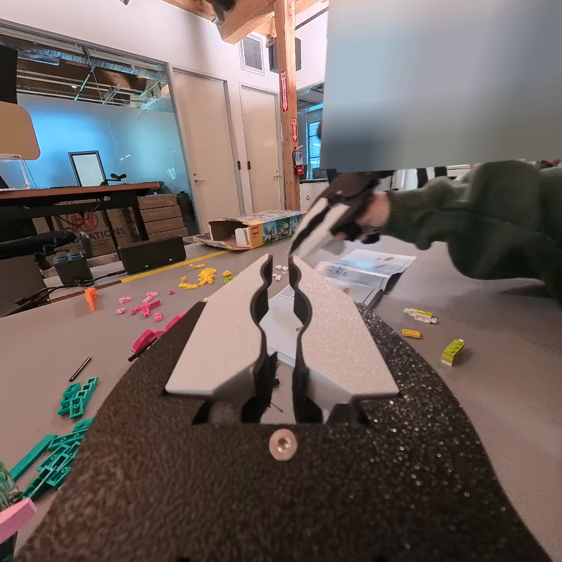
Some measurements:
(1) What is the range offset of the black case at x=152, y=254 behind the instruction booklet at x=361, y=273? Tell me briefly.
Solution: Estimated 129 mm.
(2) Find which of the orange brick separator at x=91, y=298 and the opened set box at x=255, y=228 lies farther from the camera. Answer in a sentence.
Solution: It's the opened set box.
(3) The spot at pixel x=133, y=10 or the spot at pixel x=24, y=129, which one's closer? Answer in a sentence.
Solution: It's the spot at pixel x=24, y=129.
(4) hey which is further back, the spot at pixel x=131, y=371 or the spot at pixel x=557, y=509
Tell me briefly.
Solution: Farther: the spot at pixel x=557, y=509
(5) Find the depth of the spot at pixel x=78, y=219. Tell me briefly.
Solution: Looks like 3102 mm.
(6) Give me the depth of the spot at pixel x=125, y=172. Tell me briefly.
Solution: About 3298 mm.
(7) Checking: how far is the spot at pixel x=219, y=162 from my camera right now? Answer in a sentence.
Solution: That's 4219 mm.
(8) Calculate the distance from the instruction booklet at x=361, y=273 to the black case at x=152, y=254. Tell me briefly.
Solution: Somewhere around 431 mm.
